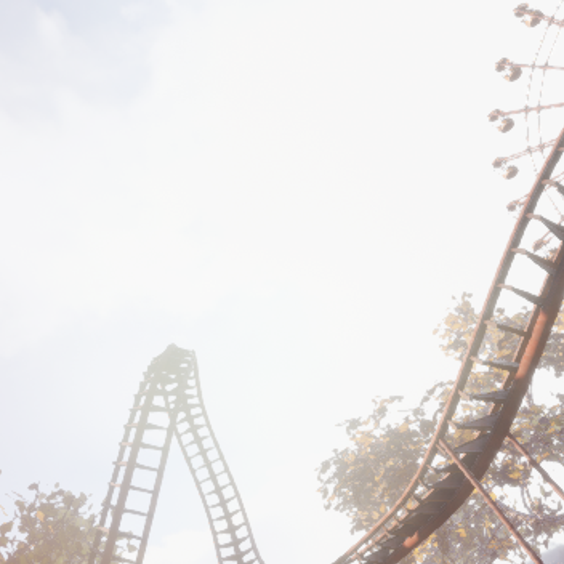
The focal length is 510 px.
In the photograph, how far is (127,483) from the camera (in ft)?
67.8

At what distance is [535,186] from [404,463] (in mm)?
41409

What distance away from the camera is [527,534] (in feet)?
188

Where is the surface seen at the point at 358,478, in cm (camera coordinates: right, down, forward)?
(722, 1943, 5121)

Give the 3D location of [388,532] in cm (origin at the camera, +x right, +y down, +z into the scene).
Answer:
(346, 842, 1747)

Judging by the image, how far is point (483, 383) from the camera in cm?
5648

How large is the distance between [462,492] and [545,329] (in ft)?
18.7

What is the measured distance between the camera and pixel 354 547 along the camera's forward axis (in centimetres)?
1813

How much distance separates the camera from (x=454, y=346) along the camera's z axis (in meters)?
68.9

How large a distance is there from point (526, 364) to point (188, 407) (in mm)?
23274

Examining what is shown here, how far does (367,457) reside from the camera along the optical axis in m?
53.8

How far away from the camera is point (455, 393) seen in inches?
542

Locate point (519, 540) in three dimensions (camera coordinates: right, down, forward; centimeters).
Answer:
(554, 615, 1270)

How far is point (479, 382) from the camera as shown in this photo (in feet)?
185

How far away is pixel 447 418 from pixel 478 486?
1751mm

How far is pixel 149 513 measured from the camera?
68.4 feet
